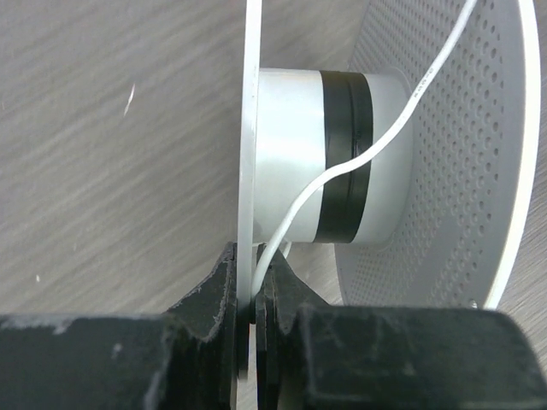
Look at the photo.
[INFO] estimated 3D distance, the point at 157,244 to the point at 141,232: 1.6 centimeters
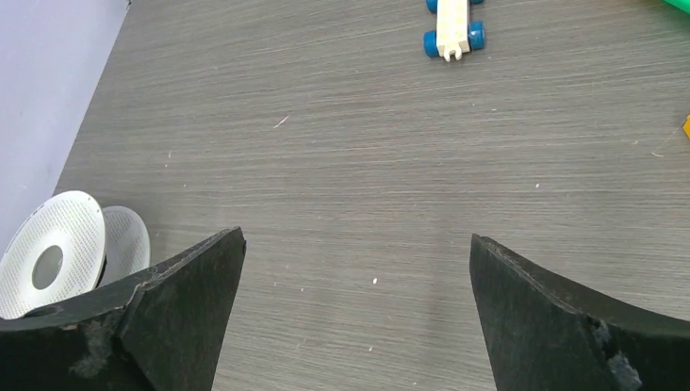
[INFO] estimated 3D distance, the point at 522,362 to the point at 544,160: 30.4 centimeters
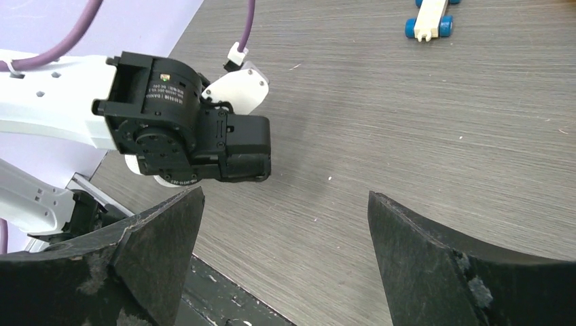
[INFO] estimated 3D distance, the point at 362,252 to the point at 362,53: 31.9 centimeters
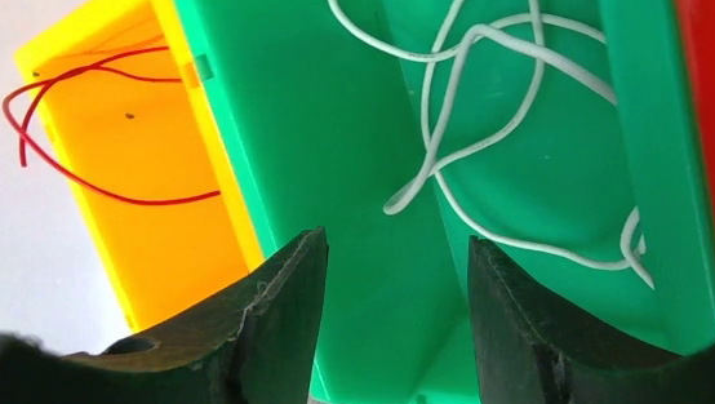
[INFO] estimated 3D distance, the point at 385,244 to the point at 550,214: 5.8 centimeters
